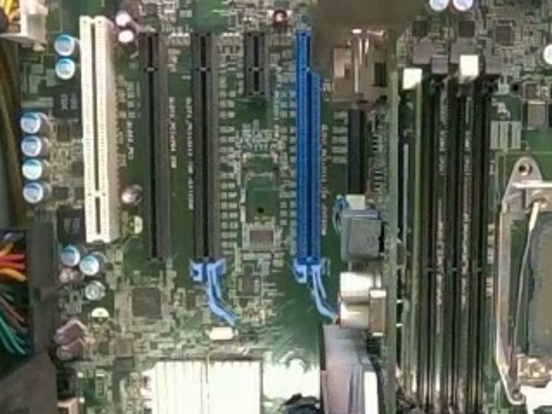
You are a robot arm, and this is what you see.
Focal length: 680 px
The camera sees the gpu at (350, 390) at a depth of 13.9 centimeters.
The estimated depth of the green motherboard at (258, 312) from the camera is 28.1 centimeters.
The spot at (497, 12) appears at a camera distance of 26.6 centimeters.
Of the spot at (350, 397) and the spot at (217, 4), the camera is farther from the spot at (217, 4).
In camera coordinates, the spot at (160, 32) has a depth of 27.0 centimeters.
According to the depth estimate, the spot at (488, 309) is 27.5 centimeters from the camera.
